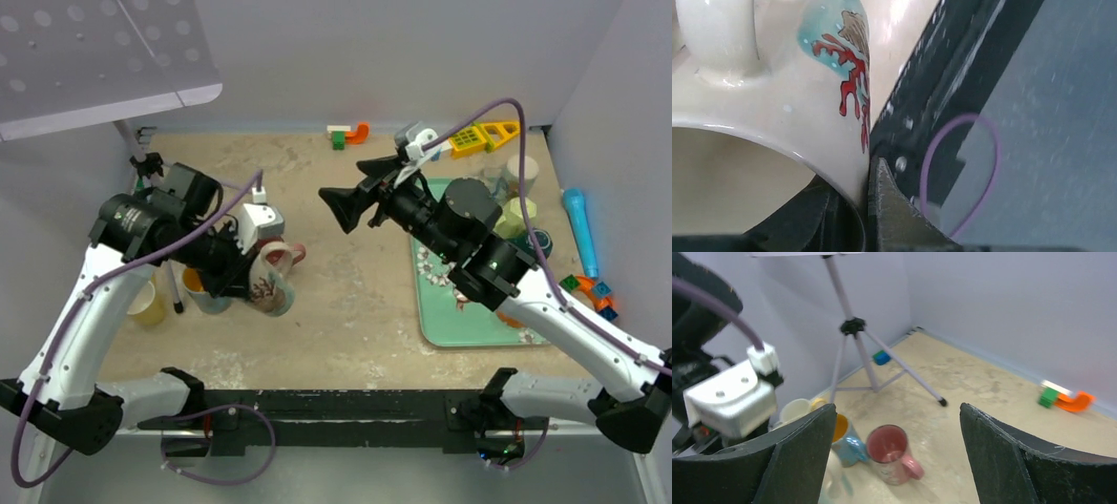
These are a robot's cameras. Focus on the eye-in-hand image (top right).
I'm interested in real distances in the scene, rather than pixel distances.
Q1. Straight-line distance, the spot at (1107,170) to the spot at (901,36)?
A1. About 0.366 m apart.

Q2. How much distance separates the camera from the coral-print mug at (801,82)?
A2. 0.104 m, roughly.

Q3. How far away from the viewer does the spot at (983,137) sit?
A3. Estimated at 0.460 m.

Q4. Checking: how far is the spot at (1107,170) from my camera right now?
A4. Somewhere near 0.540 m.

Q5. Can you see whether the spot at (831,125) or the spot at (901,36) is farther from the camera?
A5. That would be the spot at (901,36).

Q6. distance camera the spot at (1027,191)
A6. 0.508 m, roughly.

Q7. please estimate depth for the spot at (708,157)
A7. Maybe 0.153 m.

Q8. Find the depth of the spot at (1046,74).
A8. 0.458 m.

